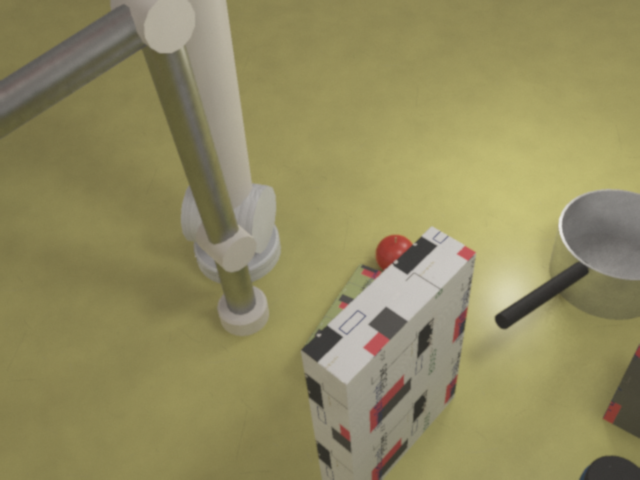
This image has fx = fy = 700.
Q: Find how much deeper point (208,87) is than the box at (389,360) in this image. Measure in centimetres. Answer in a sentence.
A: I'd say 19.0 centimeters.
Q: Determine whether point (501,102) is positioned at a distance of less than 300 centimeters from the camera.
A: yes
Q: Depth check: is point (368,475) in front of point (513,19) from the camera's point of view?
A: yes
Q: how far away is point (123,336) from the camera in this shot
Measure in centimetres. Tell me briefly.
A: 104.0 centimeters from the camera.
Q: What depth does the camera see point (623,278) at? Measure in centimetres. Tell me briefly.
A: Looks like 93.0 centimeters.
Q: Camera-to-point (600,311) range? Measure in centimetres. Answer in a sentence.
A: Its depth is about 99.4 centimeters.
